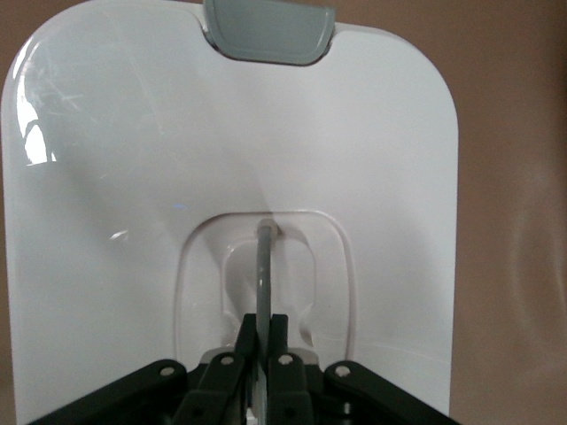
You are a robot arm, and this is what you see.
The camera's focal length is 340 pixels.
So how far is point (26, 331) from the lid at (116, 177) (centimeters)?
Roughly 8.1 cm.

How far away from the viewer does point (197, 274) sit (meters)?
Roughly 0.178 m.

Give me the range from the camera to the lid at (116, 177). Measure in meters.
Roughly 0.164 m.

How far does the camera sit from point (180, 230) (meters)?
Roughly 0.175 m.

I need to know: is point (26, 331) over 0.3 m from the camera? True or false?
False.

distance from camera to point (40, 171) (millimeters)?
Roughly 154 mm.

